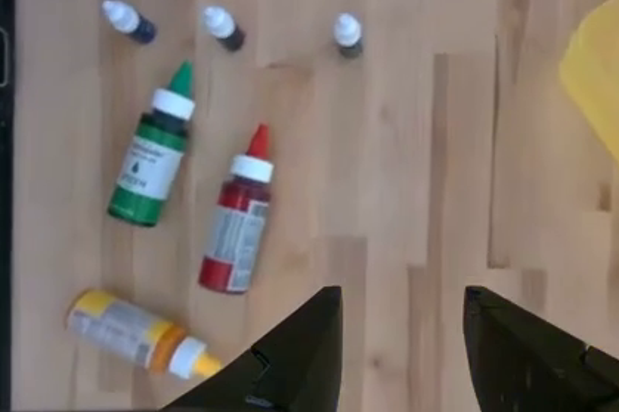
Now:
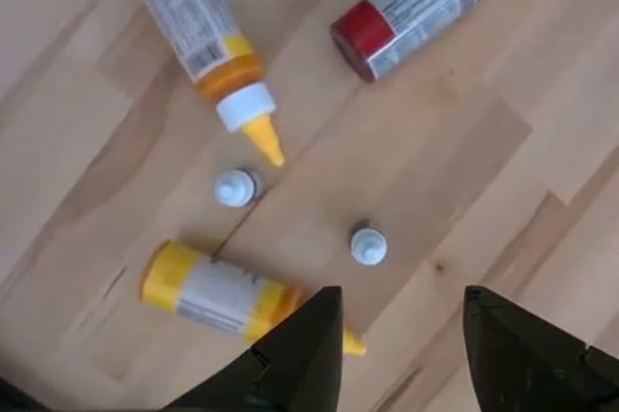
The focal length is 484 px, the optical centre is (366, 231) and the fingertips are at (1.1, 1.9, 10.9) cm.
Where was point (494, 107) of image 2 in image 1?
[332, 243]
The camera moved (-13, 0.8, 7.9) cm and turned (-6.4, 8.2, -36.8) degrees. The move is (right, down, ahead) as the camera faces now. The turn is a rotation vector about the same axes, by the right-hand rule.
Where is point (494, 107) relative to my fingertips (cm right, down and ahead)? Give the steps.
Match in image 1: (332, 243)
Lens distortion: small
Corrected for the turn = (332, 243) rotated by (6.4, -8.2, 36.8) degrees = (282, 147)
Shift in x = 282 - 494 = -212 px
Pixels from centre = 282 - 366 = -84 px
Depth = (focal length × move right - pixels from centre × move ahead) / shift = (484 × (-13) - (-84) × 7.9) / (-212) = (-6292 - (-663.6)) / (-212) = -5628.4 / (-212) = 26.5 cm
Right of the camera = (x - centre x) × depth / focal length = (494 - 366) × 26.5 / 484 = 7.0 cm
Down from the camera = (y - centre y) × depth / focal length = (107 - 231) × 26.5 / 484 = -6.8 cm
Offset = (right, down, depth) - fingertips = (7.0, -6.8, 26.5) - (1.1, 1.9, 10.9) = (5.9, -8.7, 15.6) cm
Between the fingers? no
